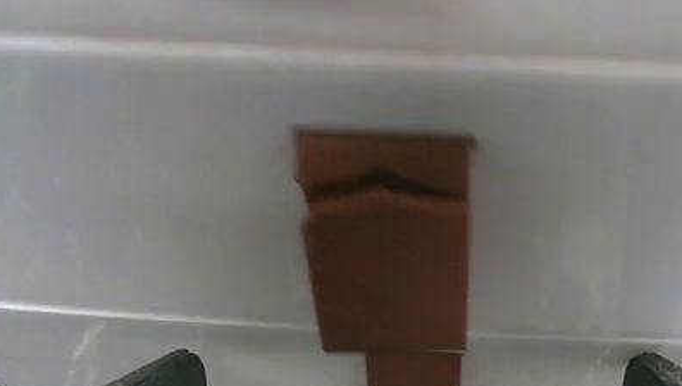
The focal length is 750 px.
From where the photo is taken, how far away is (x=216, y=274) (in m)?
0.124

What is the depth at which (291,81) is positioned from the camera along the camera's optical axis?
81mm

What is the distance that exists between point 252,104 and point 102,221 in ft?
0.130

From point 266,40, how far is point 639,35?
3.6 cm

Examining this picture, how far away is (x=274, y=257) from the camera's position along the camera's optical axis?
115 mm

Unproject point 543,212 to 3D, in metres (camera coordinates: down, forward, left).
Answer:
(0.002, 0.095, -0.026)

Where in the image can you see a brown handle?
(386, 266)

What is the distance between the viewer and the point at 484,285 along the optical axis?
0.116 meters

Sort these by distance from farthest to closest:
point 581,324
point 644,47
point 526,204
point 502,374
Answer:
point 502,374, point 581,324, point 526,204, point 644,47

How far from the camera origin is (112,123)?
91 millimetres

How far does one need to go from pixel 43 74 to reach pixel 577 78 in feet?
0.184

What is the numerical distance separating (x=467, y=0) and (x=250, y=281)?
0.229 feet

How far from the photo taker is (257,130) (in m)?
0.089

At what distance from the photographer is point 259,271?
121mm

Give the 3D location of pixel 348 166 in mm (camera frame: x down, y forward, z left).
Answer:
(-3, 91, -1)

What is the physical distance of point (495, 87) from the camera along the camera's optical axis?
7.7 cm

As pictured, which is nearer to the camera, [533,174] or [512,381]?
[533,174]

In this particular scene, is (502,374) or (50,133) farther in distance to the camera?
(502,374)
